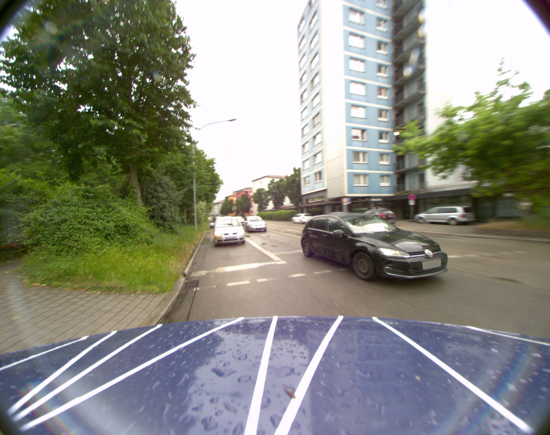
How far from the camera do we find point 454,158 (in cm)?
1273

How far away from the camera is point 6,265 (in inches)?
221

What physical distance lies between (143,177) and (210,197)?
919 inches

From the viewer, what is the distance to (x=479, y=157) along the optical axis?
11.6 metres

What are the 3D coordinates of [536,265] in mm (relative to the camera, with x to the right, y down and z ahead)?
(6898, 1217, 5109)

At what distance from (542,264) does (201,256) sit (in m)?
11.0

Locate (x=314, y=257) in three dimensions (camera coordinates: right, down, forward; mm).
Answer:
(1364, 1361, 6936)

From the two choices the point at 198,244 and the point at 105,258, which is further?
the point at 198,244

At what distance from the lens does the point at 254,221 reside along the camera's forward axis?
17.9 meters

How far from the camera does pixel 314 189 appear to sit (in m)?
29.4

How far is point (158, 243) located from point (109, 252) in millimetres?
2211

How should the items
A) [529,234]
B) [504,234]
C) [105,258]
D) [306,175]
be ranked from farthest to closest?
[306,175], [504,234], [529,234], [105,258]

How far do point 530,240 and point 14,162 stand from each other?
35.1 meters

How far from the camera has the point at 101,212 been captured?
5.71 meters

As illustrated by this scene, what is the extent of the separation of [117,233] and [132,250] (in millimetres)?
690

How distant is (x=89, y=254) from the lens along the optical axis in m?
4.59

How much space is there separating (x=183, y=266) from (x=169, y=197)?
219 inches

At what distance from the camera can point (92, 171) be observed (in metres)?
8.26

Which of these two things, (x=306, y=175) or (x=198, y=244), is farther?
(x=306, y=175)

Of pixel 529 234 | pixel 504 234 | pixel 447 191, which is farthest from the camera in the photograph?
pixel 447 191

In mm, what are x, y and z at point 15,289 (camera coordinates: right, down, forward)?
(-5129, 1368, 3801)

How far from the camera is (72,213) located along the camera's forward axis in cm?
516

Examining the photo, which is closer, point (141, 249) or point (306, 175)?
point (141, 249)
